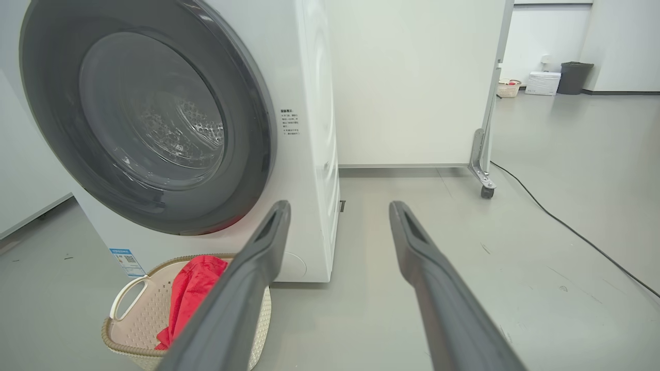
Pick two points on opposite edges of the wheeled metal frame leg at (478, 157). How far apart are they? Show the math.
Actual span ~ 26.6 cm
Edge pixels: (474, 136), (486, 198)
Span in the image = sqrt((486 - 474)**2 + (198 - 136)**2) = 63 px
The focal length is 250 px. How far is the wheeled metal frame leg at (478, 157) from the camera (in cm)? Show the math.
Distance from the camera = focal length * actual span / span in the image = 250 * 26.6 / 63 = 105.6 cm
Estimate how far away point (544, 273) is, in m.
0.662
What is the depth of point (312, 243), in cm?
59.3
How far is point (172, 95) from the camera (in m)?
0.470
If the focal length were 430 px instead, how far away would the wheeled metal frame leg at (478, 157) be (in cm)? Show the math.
Distance from the camera = focal length * actual span / span in the image = 430 * 26.6 / 63 = 181.6 cm
